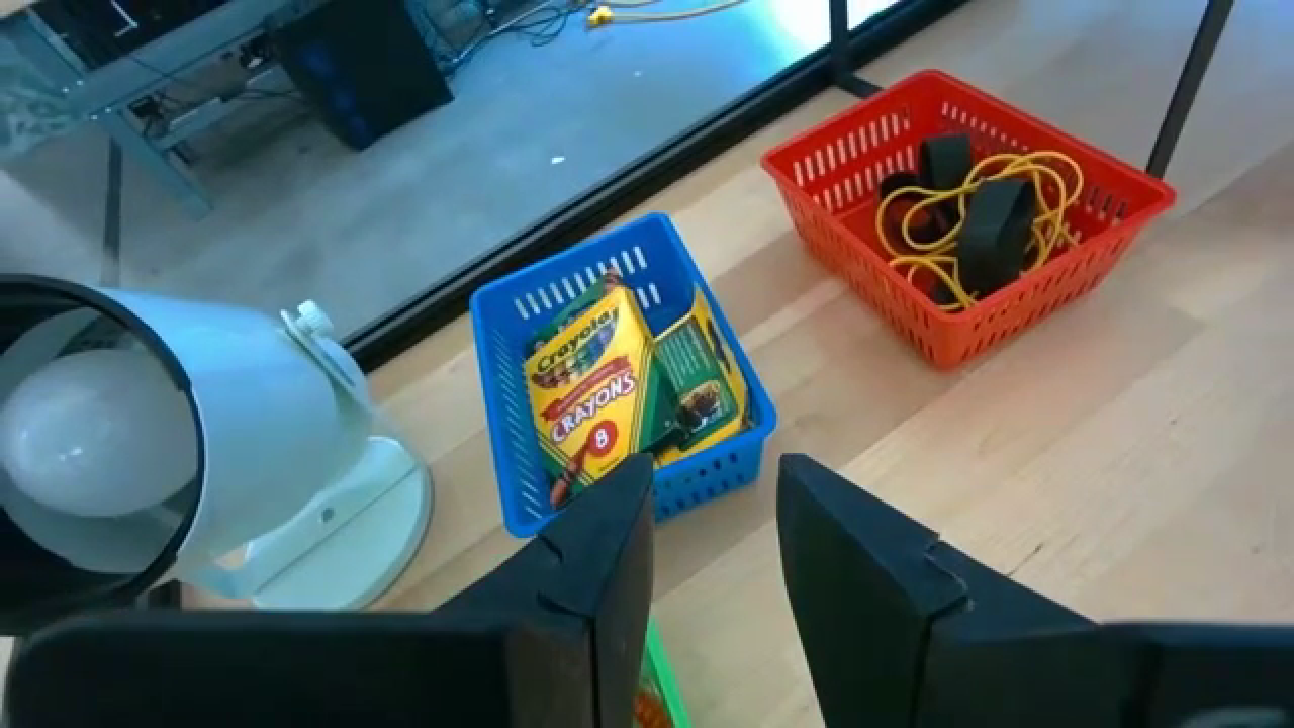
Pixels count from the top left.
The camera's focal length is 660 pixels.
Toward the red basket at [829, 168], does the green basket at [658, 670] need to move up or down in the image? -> up
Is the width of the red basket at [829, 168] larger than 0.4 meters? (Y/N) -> N
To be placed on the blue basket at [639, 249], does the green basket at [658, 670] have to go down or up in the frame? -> up
